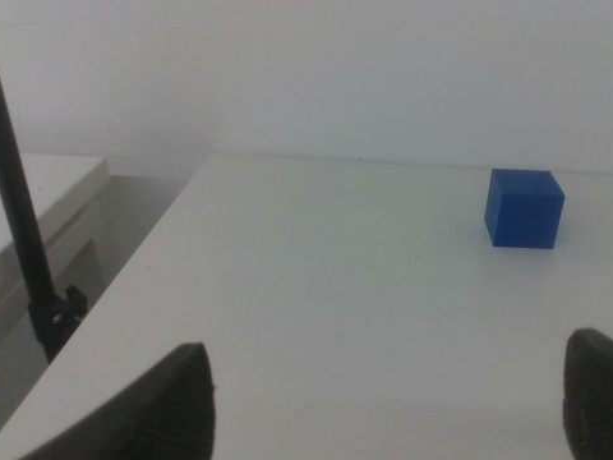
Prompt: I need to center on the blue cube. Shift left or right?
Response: right

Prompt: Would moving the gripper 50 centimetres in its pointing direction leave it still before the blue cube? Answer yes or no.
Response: no

